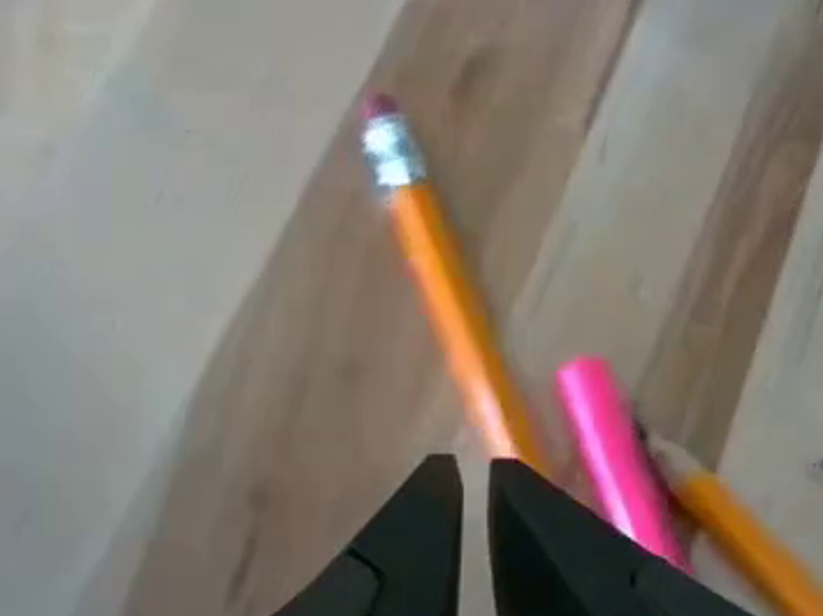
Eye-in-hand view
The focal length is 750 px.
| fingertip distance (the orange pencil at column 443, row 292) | 41 mm |
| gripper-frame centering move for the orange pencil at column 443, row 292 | left by 5 mm, up by 23 mm |
